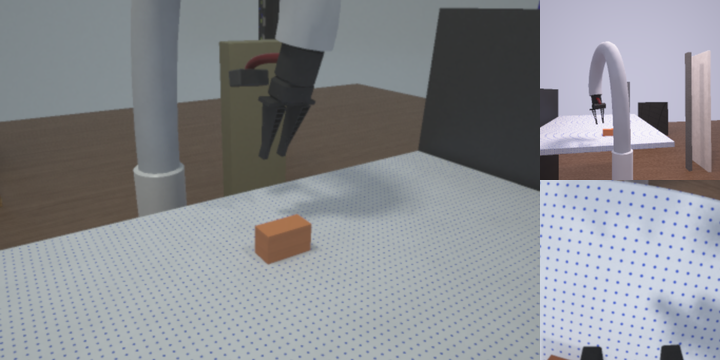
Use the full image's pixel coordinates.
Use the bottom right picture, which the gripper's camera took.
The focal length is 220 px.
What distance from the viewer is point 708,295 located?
0.184m

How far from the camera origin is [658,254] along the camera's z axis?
18.1cm

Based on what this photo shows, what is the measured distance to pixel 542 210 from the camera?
18.3 cm

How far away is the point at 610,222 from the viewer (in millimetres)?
179

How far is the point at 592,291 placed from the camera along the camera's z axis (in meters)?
0.193

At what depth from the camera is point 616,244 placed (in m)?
0.183

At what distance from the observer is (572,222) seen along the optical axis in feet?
0.599

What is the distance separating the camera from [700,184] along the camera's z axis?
89.3 cm

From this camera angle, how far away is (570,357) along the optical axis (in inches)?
8.29
